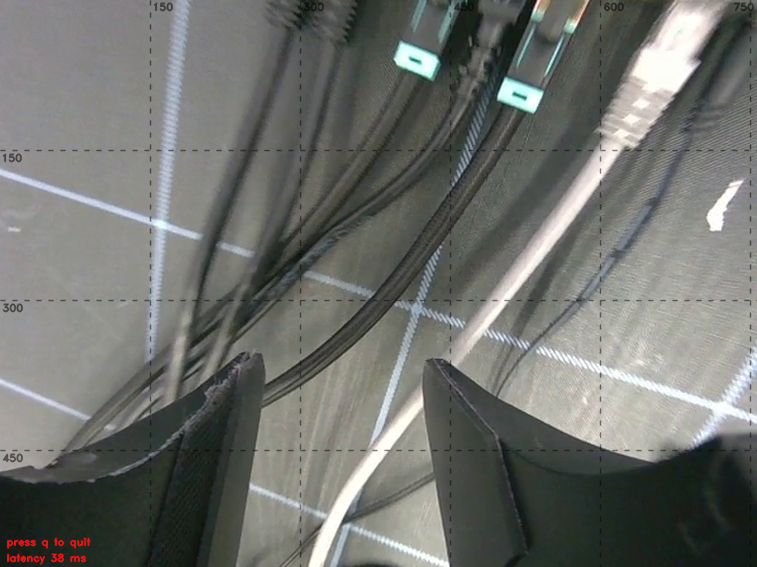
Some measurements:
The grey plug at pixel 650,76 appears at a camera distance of 5 inches.
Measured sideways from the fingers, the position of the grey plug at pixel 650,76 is 3 inches right.
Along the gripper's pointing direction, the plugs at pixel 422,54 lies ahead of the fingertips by 2 inches.
